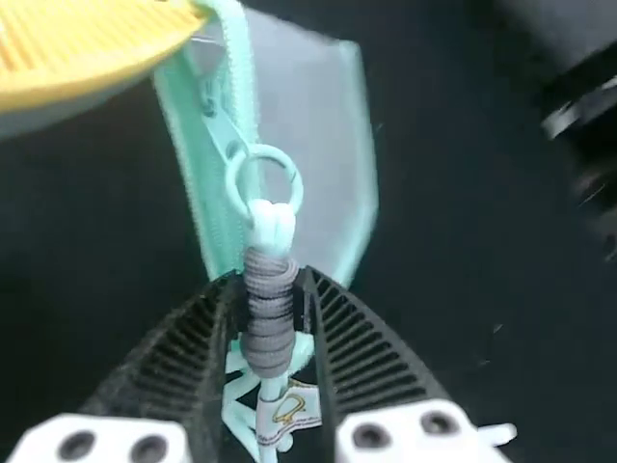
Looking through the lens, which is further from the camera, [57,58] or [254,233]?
[254,233]

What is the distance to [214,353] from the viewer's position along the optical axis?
0.097m

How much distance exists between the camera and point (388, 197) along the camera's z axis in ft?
1.116

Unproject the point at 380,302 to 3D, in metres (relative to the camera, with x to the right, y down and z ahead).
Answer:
(0.048, 0.051, 0.316)

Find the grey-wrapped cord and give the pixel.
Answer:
(270,308)

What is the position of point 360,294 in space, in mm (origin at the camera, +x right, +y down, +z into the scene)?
(33, 45, 313)

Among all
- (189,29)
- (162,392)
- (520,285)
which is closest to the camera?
(162,392)

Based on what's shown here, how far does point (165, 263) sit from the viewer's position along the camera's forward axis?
0.274 m

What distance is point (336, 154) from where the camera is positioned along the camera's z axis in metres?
0.334

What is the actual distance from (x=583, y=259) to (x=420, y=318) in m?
0.188

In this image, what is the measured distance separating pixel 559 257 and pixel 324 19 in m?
0.290

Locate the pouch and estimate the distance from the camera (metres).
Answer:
(298,126), 0.322 metres

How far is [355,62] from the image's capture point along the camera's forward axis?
0.360 meters

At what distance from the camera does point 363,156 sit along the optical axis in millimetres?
343

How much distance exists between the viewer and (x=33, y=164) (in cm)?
26.1

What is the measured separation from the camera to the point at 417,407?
7.9 cm

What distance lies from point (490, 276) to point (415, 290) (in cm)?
7.3

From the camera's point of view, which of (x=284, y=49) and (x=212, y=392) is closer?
(x=212, y=392)

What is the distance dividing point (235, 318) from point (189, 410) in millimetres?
40
